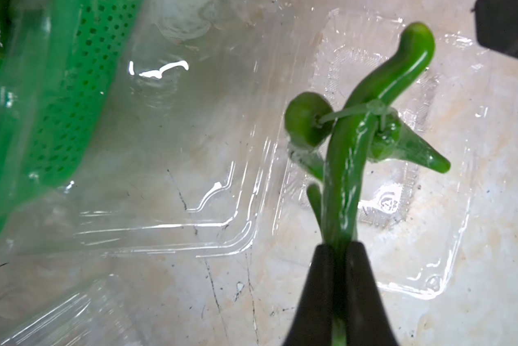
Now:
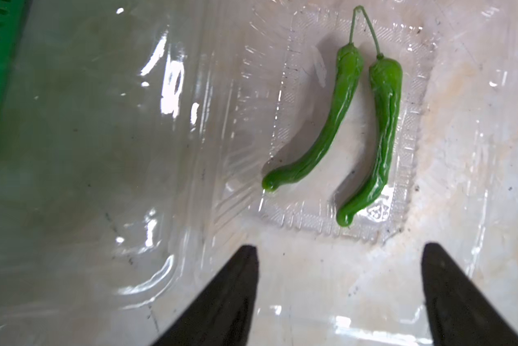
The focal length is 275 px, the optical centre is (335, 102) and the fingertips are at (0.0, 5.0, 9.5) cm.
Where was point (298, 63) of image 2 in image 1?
[334, 87]
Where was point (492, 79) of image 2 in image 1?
[477, 112]
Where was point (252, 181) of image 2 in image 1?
[296, 177]
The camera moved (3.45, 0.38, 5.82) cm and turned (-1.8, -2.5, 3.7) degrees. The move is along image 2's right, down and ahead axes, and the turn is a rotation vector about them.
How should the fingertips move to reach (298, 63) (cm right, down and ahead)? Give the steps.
Match in image 1: (334, 87)
Lens distortion: small
With the camera's turn undone = (334, 87) rotated by (1.8, 2.5, -3.7) degrees = (345, 78)
Parallax in x = 345 - 298 = 47 px
Pixels from centre = 345 - 335 = 10 px
Depth = (focal length * move right - pixels from centre * move ahead) / parallax = (275 * 3.45 - 10 * 5.82) / 47 = (948.75 - 58.2) / 47 = 890.55 / 47 = 18.9 cm
Right of the camera ~ -2.6 cm
Down from the camera ~ -2.5 cm
Offset = (right, down, depth) - fingertips = (-2.6, -2.5, 18.9) - (0.0, 5.0, 9.5) = (-2.6, -7.5, 9.4) cm
Between the fingers? no
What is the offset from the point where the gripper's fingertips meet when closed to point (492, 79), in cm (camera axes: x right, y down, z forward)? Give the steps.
Match in image 1: (477, 112)
Lens distortion: small, but non-square pixels can throw off triangulation
Depth by eye ~ 18.7 cm
Right of the camera ~ 10.7 cm
Down from the camera ~ -1.4 cm
Offset = (right, down, depth) - fingertips = (10.7, -1.4, 18.7) - (0.0, 5.0, 9.5) = (10.7, -6.4, 9.2) cm
Between the fingers? no
